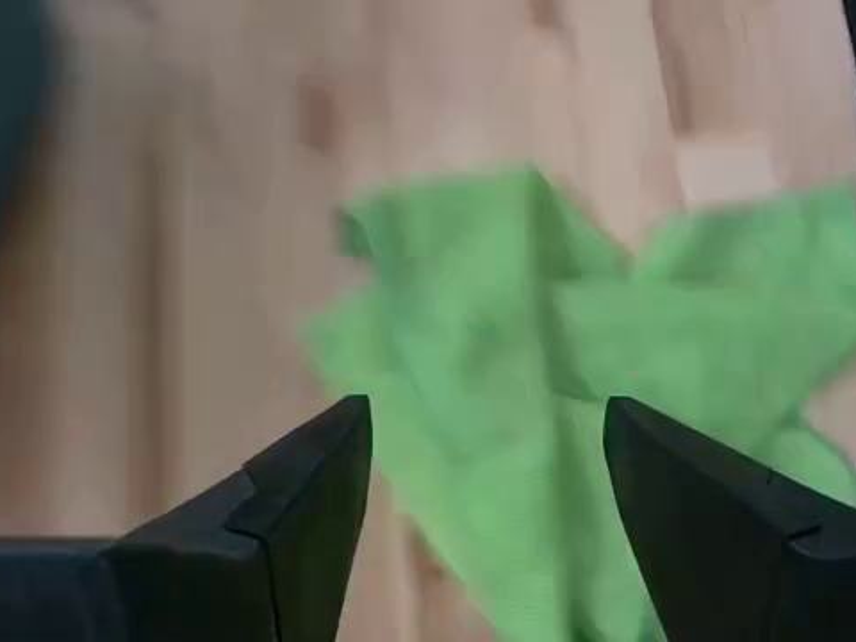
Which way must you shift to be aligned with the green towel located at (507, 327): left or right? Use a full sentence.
Aligning the TCP with the green towel located at (507, 327) requires a shift to the right.
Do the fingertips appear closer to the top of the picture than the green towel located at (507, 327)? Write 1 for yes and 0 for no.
0.
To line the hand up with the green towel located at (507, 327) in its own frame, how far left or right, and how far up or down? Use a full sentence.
To center the green towel located at (507, 327) on the tool axis, the gripper moves 0.015 meters right and 0.024 meters down.
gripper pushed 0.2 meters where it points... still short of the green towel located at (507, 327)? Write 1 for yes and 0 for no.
0
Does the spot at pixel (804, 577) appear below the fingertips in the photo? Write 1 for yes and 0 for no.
1.
